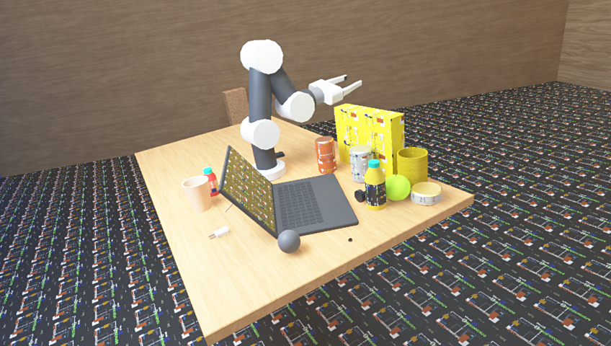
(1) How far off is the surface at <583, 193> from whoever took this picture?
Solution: 213.0 cm.
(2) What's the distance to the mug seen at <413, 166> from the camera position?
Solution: 100.4 cm.
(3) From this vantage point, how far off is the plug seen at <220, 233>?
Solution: 95.2 cm.
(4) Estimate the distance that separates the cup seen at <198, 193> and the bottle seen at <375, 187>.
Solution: 53.7 cm.
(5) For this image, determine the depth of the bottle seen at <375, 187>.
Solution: 93.6 cm.
